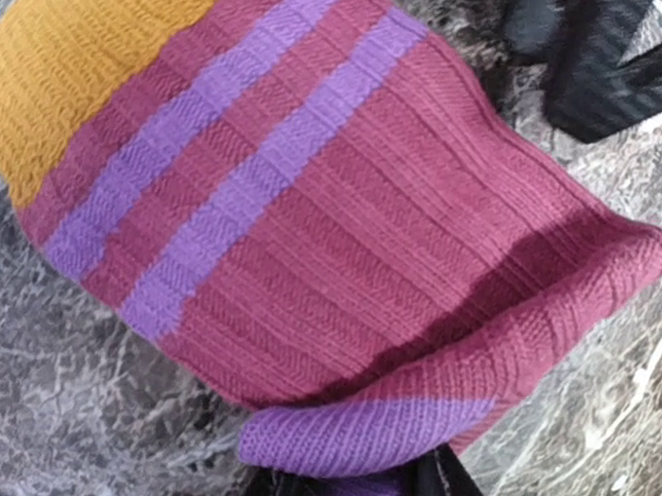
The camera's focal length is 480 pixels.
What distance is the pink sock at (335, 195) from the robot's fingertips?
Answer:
About 5.5 centimetres
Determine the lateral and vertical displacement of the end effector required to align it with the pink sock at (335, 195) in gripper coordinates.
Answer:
0.5 centimetres to the left, 5.0 centimetres up
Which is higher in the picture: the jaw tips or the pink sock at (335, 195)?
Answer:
The pink sock at (335, 195)
